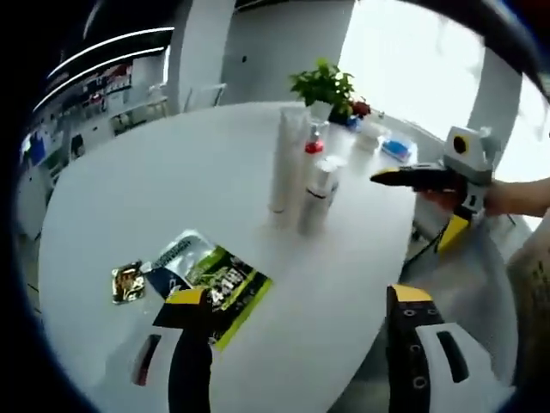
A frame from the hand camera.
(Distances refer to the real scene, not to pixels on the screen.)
<question>Between the spot at pixel (173, 248) and the spot at pixel (326, 286), how far is it? Round it.</question>
<answer>24 centimetres</answer>
<question>Would you say the spot at pixel (173, 248) or the spot at pixel (387, 274) is farther from the camera?</question>
<answer>the spot at pixel (387, 274)</answer>
<question>Between the spot at pixel (330, 192) and the spot at pixel (236, 279), which is nearer the lens?</question>
<answer>the spot at pixel (236, 279)</answer>
<question>Find the depth of the spot at pixel (326, 286). Round it.</question>
<answer>24 centimetres</answer>
<question>Range to the spot at pixel (296, 194)? Round it.</question>
<answer>28 centimetres</answer>
<question>What's the camera depth reading for the spot at pixel (213, 217)? Round it.</question>
<answer>29 centimetres</answer>
